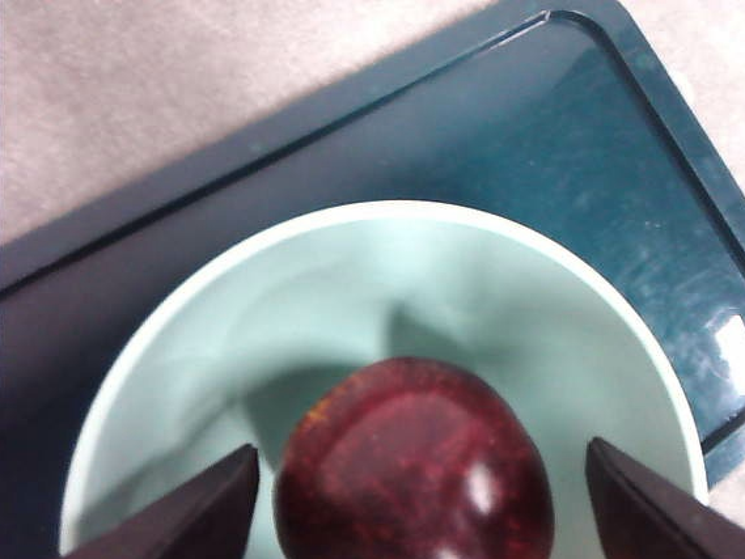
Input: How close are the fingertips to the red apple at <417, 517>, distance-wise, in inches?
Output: 0.9 in
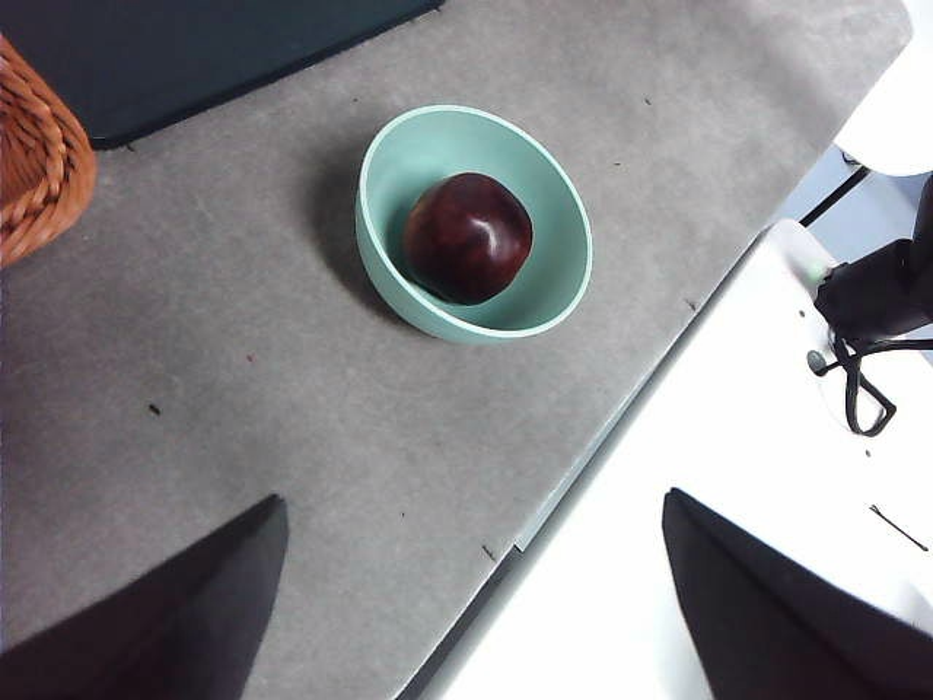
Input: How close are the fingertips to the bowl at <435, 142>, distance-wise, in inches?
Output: 10.2 in
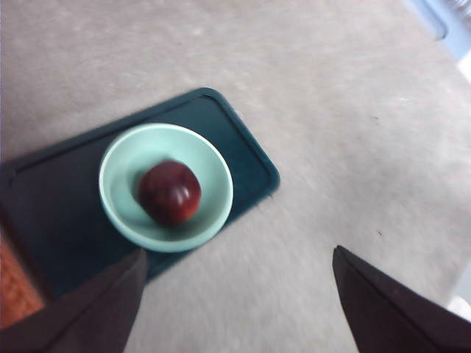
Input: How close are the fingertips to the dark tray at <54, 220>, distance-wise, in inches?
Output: 10.0 in
